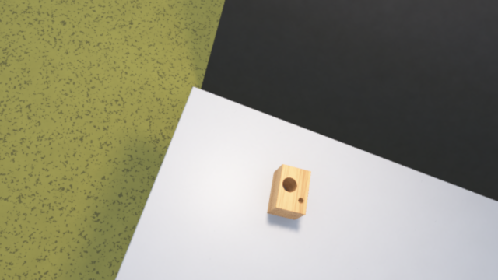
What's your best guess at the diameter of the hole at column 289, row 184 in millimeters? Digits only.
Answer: 35
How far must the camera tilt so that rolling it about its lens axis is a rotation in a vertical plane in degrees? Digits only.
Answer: 65
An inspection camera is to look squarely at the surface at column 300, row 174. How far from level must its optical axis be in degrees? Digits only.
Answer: 90
